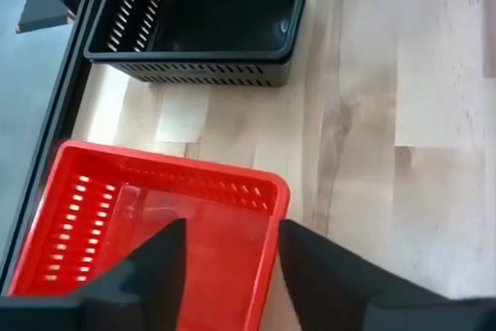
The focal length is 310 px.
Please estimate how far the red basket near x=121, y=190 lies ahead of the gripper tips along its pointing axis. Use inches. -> about 5.5 in
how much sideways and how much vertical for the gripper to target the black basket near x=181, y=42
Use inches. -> 1.3 in left, 2.9 in up
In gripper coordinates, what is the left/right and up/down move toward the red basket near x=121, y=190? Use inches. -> 3.1 in left, 1.6 in down
